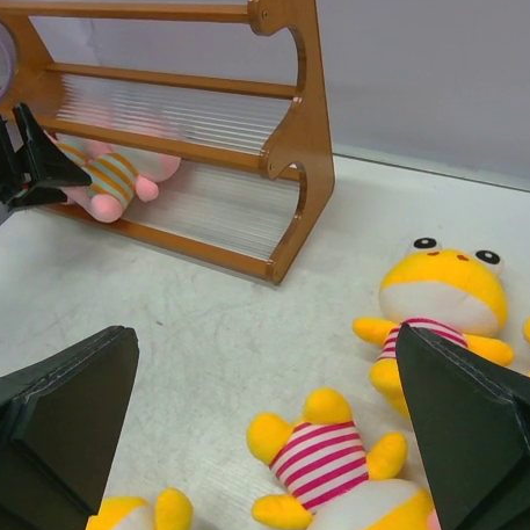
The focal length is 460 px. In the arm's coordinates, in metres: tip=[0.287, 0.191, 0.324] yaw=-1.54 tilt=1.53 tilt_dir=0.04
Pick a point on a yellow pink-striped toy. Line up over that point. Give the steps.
Yellow pink-striped toy: pixel (345, 499)
Where the gripper would land: (336, 498)
Error right in the image: about 0.007 m
Error up in the image: about -0.002 m
Image right, in the arm's axes = (cos(yaw), sin(yaw)) = (cos(-1.54), sin(-1.54)) = (0.031, -1.000)
Image up, in the arm's axes = (-sin(yaw), cos(yaw)) = (1.000, 0.031)
Move = error right * image right + error up * image up = 0.007 * (0.031, -1.000) + (-0.002) * (1.000, 0.031) = (-0.002, -0.007) m
Goal = tip + move = (0.287, 0.191) + (-0.002, -0.007) = (0.285, 0.184) m
Distance to move = sqrt((-0.002)^2 + (-0.007)^2) = 0.007 m
Lined up before the move (within 0.02 m)? 0.007 < 0.02, so yes
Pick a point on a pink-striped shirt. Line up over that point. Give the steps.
Pink-striped shirt: pixel (319, 465)
Where the gripper would land: (336, 498)
Error right in the image: about -0.011 m
Error up in the image: about 0.024 m
Image right, in the arm's axes = (cos(yaw), sin(yaw)) = (cos(-1.54), sin(-1.54)) = (0.031, -1.000)
Image up, in the arm's axes = (-sin(yaw), cos(yaw)) = (1.000, 0.031)
Move = error right * image right + error up * image up = -0.011 * (0.031, -1.000) + 0.024 * (1.000, 0.031) = (0.024, 0.012) m
Goal = tip + move = (0.287, 0.191) + (0.024, 0.012) = (0.311, 0.203) m
Distance to move = sqrt(0.024^2 + 0.012^2) = 0.027 m
Lined up before the move (within 0.02 m)? 0.027 >= 0.02, so no
